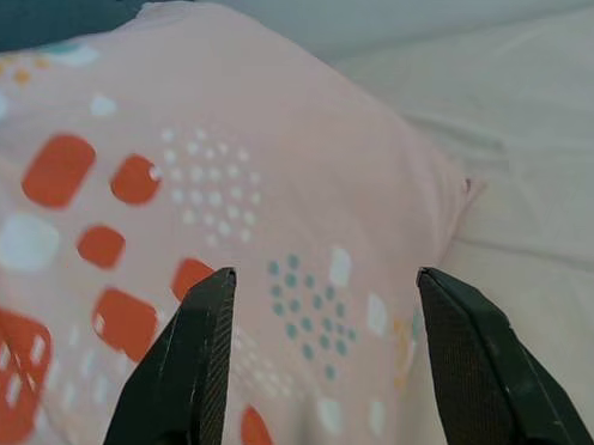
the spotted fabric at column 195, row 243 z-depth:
24 centimetres.
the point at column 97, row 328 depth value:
19 centimetres.
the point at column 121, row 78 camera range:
26 centimetres.
